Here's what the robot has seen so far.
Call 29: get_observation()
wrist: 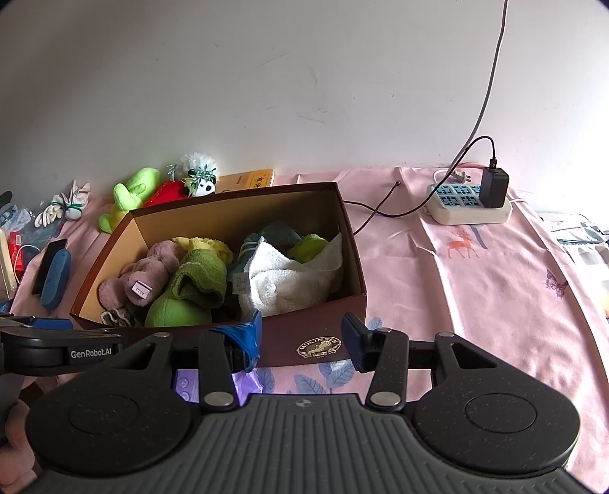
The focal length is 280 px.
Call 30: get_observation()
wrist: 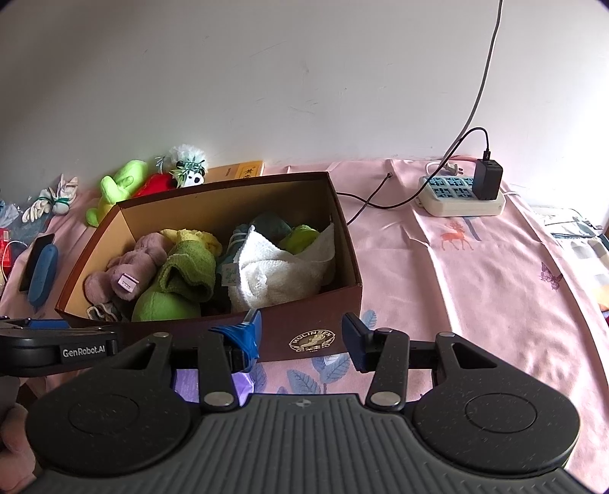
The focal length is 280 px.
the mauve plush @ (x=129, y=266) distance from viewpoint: 278 mm
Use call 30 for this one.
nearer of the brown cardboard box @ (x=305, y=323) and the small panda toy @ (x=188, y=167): the brown cardboard box
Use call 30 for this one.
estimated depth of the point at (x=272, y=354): 269 mm
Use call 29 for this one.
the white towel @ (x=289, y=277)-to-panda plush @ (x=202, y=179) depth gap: 298 mm
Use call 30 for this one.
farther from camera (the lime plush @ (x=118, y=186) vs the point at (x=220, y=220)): the lime plush @ (x=118, y=186)
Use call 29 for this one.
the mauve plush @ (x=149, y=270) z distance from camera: 310 mm
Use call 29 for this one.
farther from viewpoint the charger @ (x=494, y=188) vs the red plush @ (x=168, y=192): the red plush
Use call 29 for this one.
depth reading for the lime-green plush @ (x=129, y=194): 522 mm
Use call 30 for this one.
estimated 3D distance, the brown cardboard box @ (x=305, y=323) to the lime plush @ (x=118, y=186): 517 mm
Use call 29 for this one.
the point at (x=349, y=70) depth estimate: 493 mm
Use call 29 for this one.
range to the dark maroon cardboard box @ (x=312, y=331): 240 mm
